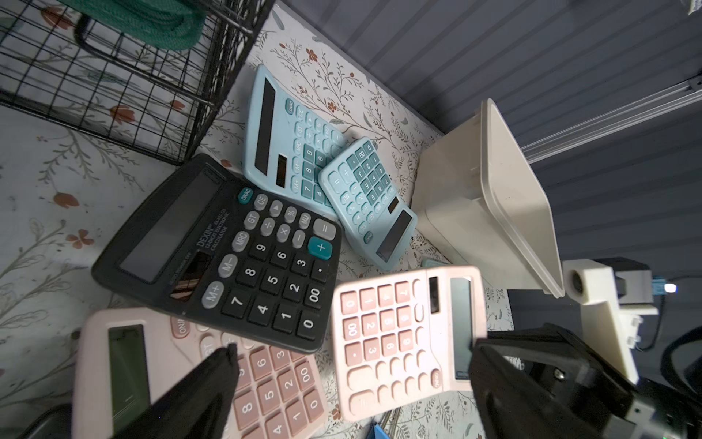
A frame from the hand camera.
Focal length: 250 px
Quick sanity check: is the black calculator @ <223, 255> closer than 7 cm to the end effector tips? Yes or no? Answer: no
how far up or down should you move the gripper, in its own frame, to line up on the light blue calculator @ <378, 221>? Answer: down: 6.3 cm
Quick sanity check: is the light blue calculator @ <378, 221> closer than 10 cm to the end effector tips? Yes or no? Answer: no
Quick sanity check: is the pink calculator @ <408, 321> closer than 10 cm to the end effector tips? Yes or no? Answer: no
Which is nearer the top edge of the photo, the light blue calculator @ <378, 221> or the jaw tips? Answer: the light blue calculator @ <378, 221>
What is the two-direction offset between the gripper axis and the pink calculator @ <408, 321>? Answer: right: 5.0 cm, down: 8.1 cm
